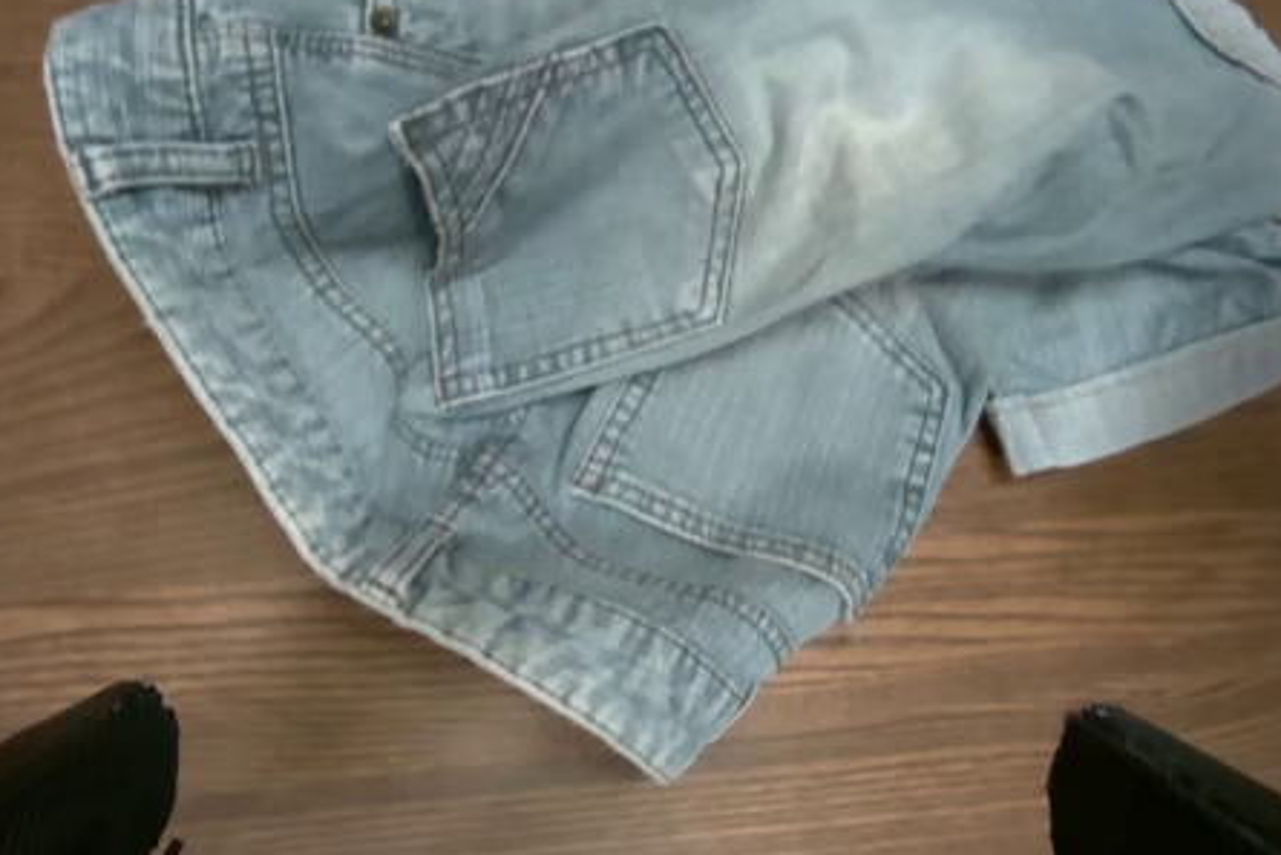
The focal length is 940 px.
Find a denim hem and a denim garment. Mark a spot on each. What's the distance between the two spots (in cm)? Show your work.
Denim hem: at (1089, 421), depth ≈ 40.3 cm
Denim garment: at (608, 237), depth ≈ 33.9 cm
Difference across the image ≈ 21.8 cm
Depth difference = 40.3 - 33.9 = 6.4 cm
Distance = √(difference across the image² + depth difference²) = √(21.8² + 6.4²) = 22.7 cm
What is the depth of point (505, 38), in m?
0.344
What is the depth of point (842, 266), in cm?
35.2
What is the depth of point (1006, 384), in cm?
40.4
